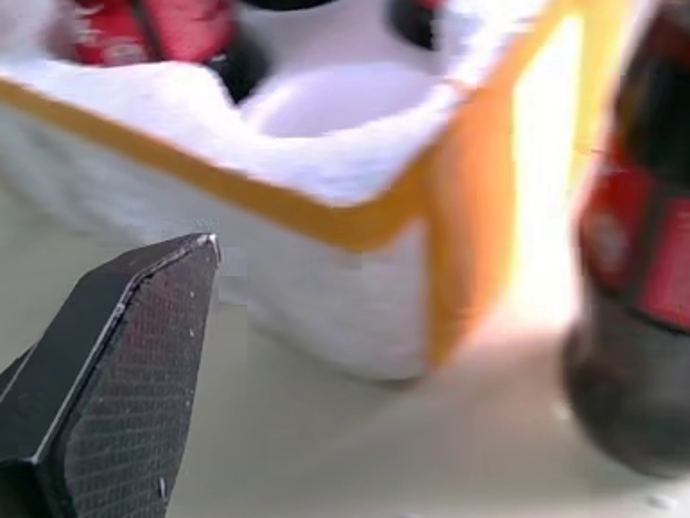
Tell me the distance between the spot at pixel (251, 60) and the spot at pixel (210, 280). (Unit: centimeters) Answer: approx. 16.1 cm
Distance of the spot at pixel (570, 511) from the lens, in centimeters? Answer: approx. 19.5 cm
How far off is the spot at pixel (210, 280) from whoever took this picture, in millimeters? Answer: approx. 96 mm
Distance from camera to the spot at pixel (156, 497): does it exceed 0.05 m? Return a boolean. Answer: true
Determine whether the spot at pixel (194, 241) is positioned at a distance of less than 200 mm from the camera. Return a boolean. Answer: true
